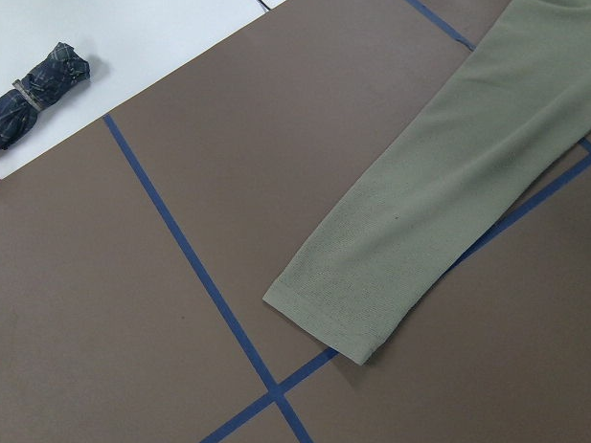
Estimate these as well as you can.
Q1. What distance separates the spot at pixel (x=77, y=134) from the camera?
A1. 55.9 cm.

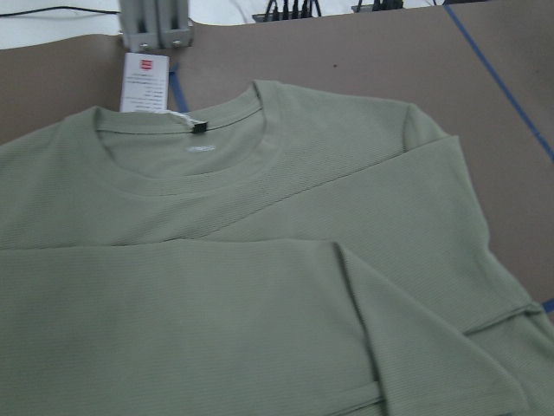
Q2. What distance separates the spot at pixel (x=46, y=324) from the camera?
A2. 29.1 cm.

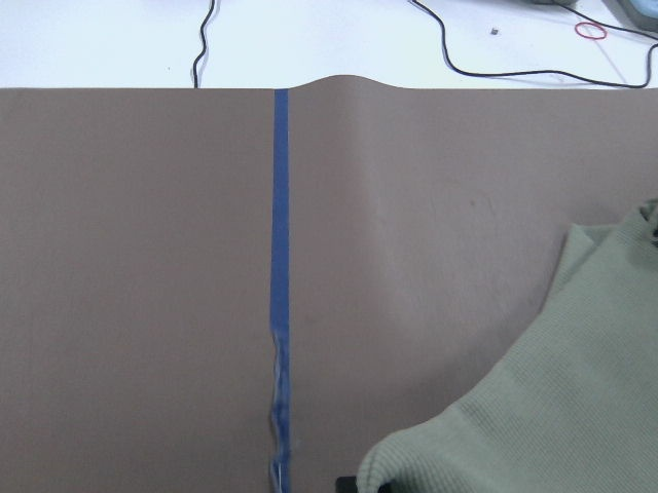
Q3. What distance separates the spot at pixel (x=211, y=176) from the camera?
A3. 30.7 cm.

